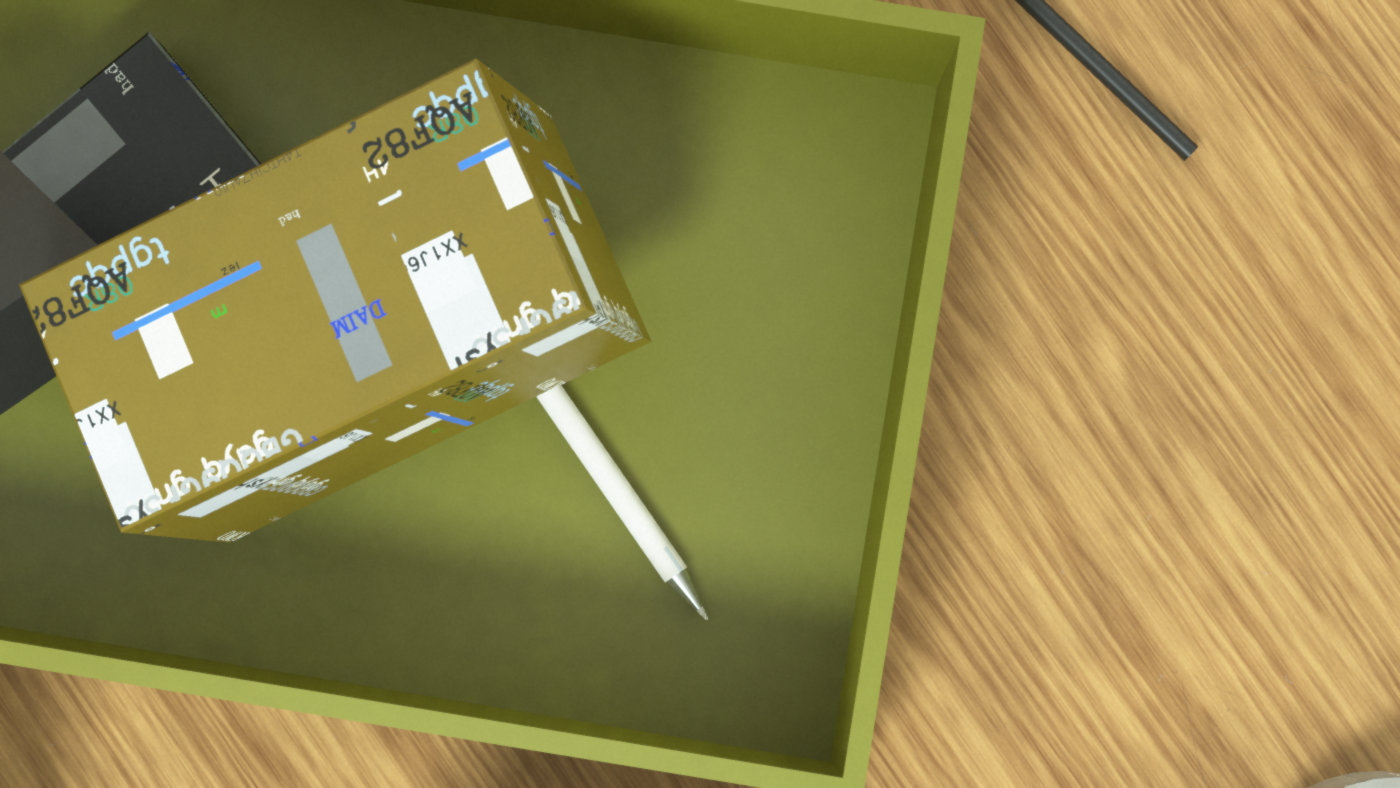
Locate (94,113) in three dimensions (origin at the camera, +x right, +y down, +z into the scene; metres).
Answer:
(-0.162, -0.075, 0.775)

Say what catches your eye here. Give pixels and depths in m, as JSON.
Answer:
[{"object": "box", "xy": [334, 310], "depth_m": 0.681}]

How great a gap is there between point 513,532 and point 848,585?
0.305 feet

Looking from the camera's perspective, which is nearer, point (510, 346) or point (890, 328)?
point (510, 346)

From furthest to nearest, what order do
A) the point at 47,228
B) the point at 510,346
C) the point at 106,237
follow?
1. the point at 106,237
2. the point at 47,228
3. the point at 510,346

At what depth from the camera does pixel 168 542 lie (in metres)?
0.794

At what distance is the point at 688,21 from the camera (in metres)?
0.769

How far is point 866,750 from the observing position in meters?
0.719

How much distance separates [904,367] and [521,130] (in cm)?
11.9

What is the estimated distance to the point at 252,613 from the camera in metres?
0.793

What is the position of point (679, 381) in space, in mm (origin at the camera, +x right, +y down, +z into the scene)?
(-6, -3, 797)

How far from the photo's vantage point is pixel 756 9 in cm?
73.9

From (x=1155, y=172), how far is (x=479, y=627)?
0.741ft

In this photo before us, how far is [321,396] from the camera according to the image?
26.76 inches

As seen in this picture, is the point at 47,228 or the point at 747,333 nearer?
the point at 47,228

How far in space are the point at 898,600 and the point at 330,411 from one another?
0.191m

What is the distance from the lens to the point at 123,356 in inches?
27.15

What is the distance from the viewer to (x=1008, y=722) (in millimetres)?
794
